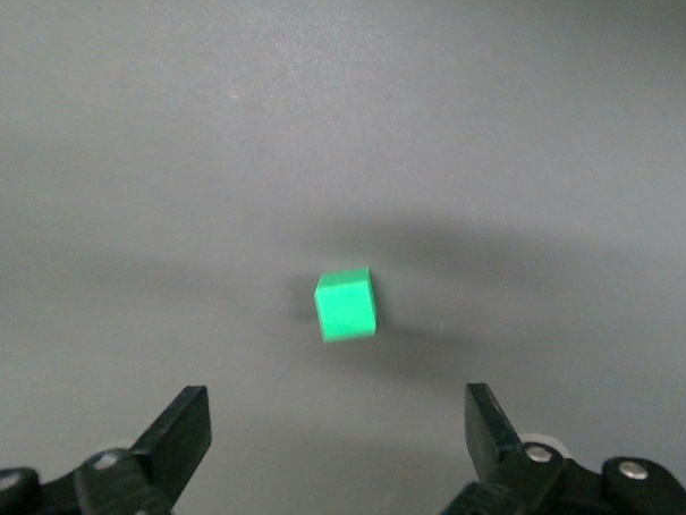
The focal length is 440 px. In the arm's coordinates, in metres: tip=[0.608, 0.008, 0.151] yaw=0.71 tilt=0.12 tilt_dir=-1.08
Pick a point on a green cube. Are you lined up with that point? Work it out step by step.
Green cube: pixel (344, 293)
Spot straight below the gripper: (355, 303)
Offset right in the picture ≈ -0.007 m
Offset up in the picture ≈ 0.007 m
Picture right, in the arm's axes = (cos(yaw), sin(yaw)) = (cos(0.71), sin(0.71)) = (0.758, 0.652)
Picture up, in the arm's axes = (-sin(yaw), cos(yaw)) = (-0.652, 0.758)
Move = offset right × picture right + offset up × picture up = -0.007 × (0.758, 0.652) + 0.007 × (-0.652, 0.758) = (-0.010, 0.001) m
Goal = tip + move = (0.608, 0.008) + (-0.010, 0.001) = (0.598, 0.009) m
Length of the move = √((-0.010)² + 0.001²) = 0.010 m
Lined up (within 0.02 m)? 0.010 < 0.02, so yes
